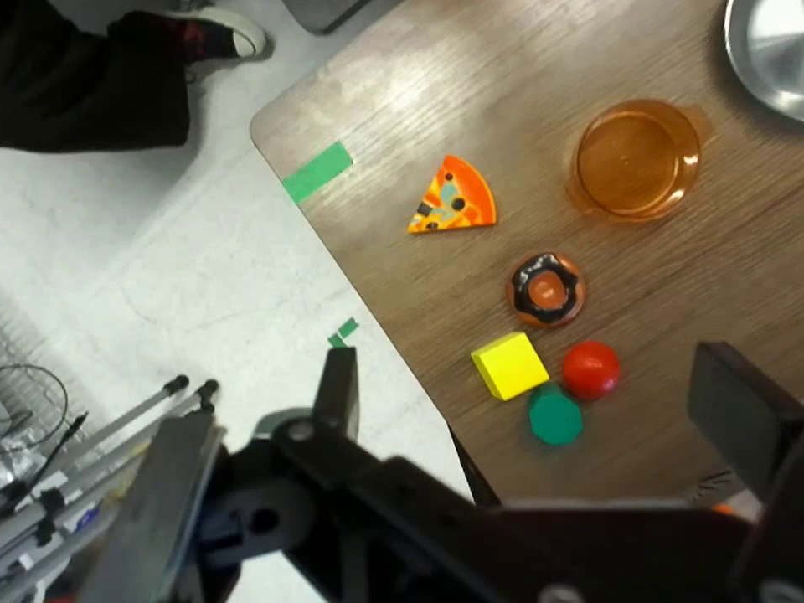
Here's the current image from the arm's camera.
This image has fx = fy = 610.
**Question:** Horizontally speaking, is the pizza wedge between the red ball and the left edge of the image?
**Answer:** yes

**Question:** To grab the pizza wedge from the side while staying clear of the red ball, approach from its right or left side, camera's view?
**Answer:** left

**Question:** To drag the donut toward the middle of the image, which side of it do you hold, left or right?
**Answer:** left

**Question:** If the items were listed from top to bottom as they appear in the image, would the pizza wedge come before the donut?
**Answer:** yes

